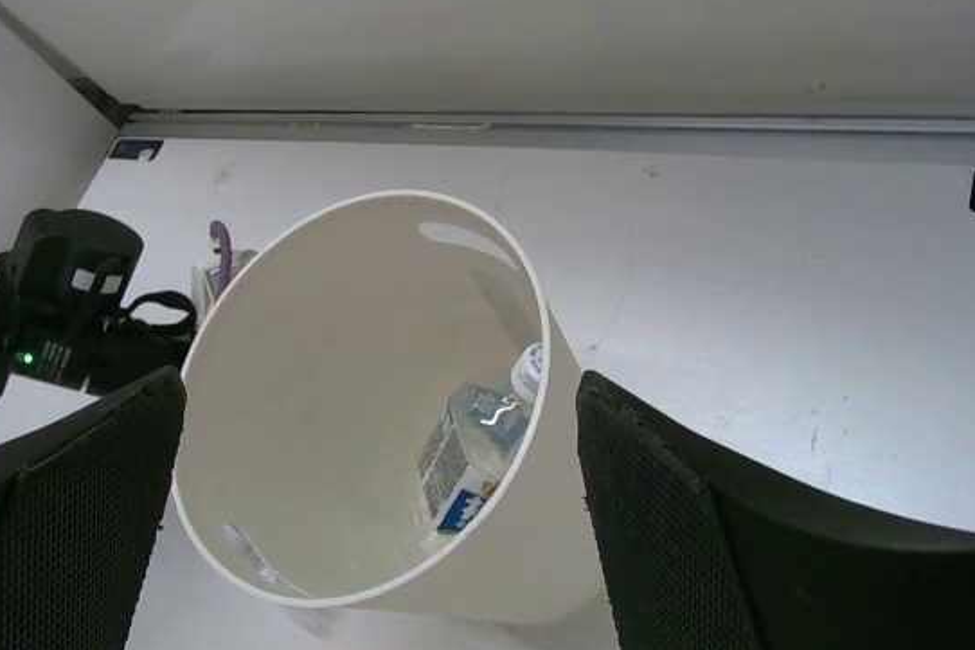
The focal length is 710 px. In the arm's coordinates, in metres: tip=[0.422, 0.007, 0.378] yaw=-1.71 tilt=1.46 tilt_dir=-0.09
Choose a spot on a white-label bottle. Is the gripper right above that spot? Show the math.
White-label bottle: at (461, 467)
Where the gripper would land: (666, 621)
Gap right in the picture ≈ -0.072 m
Gap up in the picture ≈ 0.063 m
Picture right, in the arm's axes = (cos(yaw), sin(yaw)) = (cos(-1.71), sin(-1.71)) = (-0.139, -0.990)
Picture up, in the arm's axes = (-sin(yaw), cos(yaw)) = (0.990, -0.139)
Move = gap right × picture right + gap up × picture up = -0.072 × (-0.139, -0.990) + 0.063 × (0.990, -0.139) = (0.072, 0.063) m
Target = tip + move = (0.422, 0.007) + (0.072, 0.063) = (0.494, 0.070) m
Distance to move = √(0.072² + 0.063²) = 0.096 m
Lined up (within 0.02 m)? 0.096 ≥ 0.02, so no
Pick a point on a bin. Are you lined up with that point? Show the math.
Bin: at (375, 202)
Where the gripper would land: (666, 621)
Gap right in the picture ≈ -0.071 m
Gap up in the picture ≈ 0.166 m
Picture right, in the arm's axes = (cos(yaw), sin(yaw)) = (cos(-1.71), sin(-1.71)) = (-0.139, -0.990)
Picture up, in the arm's axes = (-sin(yaw), cos(yaw)) = (0.990, -0.139)
Move = gap right × picture right + gap up × picture up = -0.071 × (-0.139, -0.990) + 0.166 × (0.990, -0.139) = (0.174, 0.047) m
Target = tip + move = (0.422, 0.007) + (0.174, 0.047) = (0.596, 0.054) m
Distance to move = √(0.174² + 0.047²) = 0.180 m
Lined up (within 0.02 m)? 0.180 ≥ 0.02, so no
